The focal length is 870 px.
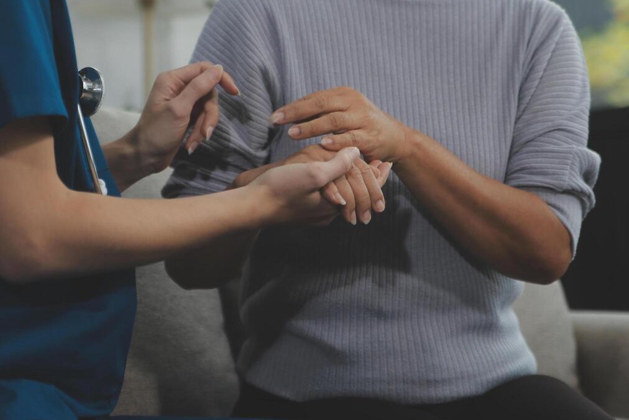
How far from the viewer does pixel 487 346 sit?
1.07m

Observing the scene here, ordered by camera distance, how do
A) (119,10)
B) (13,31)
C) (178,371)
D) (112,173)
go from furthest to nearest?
(119,10) → (178,371) → (112,173) → (13,31)

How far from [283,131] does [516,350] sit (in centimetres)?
41

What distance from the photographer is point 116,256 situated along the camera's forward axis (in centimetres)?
67

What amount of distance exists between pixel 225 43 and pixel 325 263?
31 cm

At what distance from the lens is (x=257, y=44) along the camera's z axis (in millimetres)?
1098

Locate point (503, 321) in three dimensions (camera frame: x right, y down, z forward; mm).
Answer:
(238, 140, 1102)

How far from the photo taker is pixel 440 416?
3.37 feet

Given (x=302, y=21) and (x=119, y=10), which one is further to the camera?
(x=119, y=10)

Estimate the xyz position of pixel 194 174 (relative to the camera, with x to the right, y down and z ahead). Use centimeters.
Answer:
(-15, -4, 107)

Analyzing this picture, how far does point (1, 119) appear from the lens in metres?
0.60

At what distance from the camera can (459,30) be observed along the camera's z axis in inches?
46.3

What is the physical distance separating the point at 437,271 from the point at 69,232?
550mm

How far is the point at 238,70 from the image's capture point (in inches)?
43.0

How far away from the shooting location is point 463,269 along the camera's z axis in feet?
3.56

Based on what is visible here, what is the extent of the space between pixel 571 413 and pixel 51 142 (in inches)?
25.4

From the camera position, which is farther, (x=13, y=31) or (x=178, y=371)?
(x=178, y=371)

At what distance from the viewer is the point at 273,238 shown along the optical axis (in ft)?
3.60

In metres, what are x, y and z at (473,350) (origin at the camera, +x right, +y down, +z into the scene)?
(0.19, 0.17, 1.05)

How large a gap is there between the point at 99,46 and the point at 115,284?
185cm

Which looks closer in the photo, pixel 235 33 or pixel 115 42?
pixel 235 33

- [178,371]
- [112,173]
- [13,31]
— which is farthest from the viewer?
[178,371]

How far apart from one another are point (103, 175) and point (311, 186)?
0.19m
